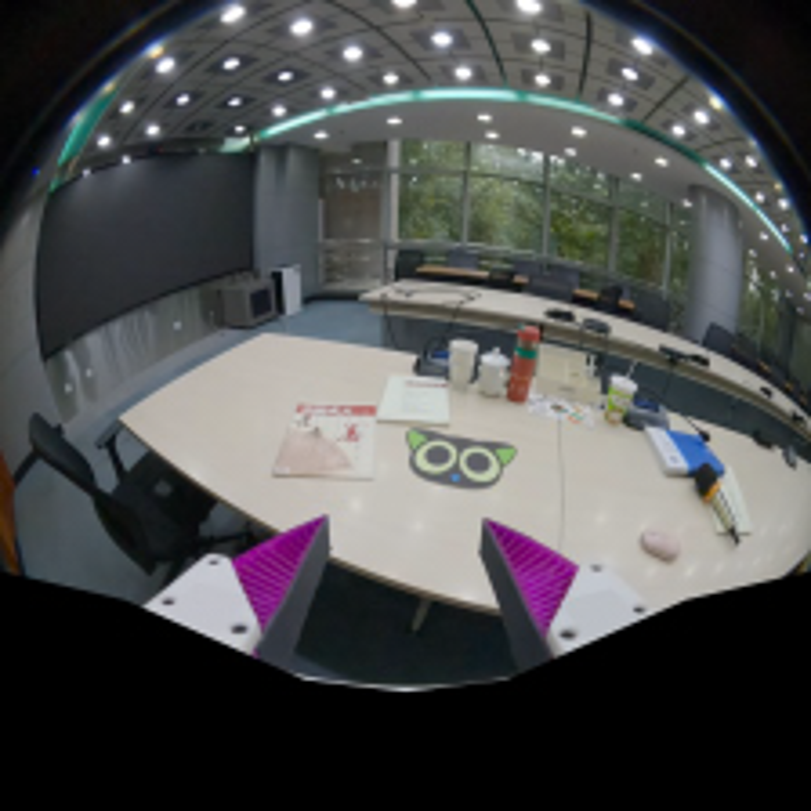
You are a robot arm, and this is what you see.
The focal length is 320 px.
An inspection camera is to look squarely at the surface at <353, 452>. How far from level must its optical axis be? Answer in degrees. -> 88
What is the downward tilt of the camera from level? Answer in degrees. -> 31
